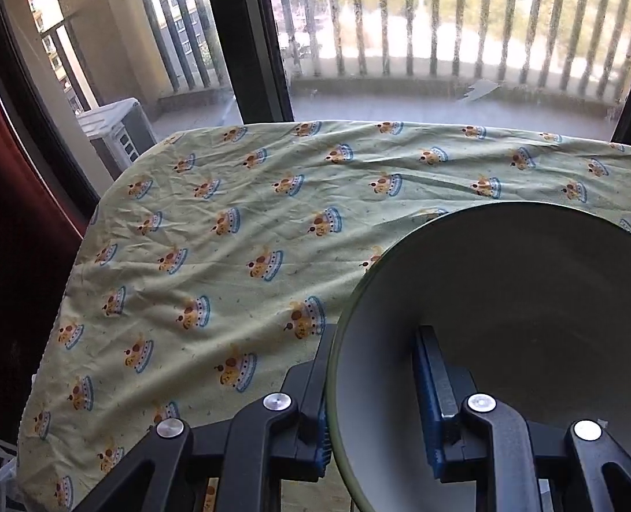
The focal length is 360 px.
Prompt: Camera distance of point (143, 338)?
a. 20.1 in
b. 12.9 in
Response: b. 12.9 in

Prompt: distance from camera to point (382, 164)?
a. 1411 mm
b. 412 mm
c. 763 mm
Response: b. 412 mm

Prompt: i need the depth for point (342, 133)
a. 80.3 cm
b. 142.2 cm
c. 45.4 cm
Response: c. 45.4 cm

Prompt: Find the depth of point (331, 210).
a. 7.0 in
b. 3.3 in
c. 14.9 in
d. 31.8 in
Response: c. 14.9 in

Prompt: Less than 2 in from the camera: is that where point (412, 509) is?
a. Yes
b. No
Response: b. No

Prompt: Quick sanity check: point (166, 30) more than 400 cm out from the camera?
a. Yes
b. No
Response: b. No

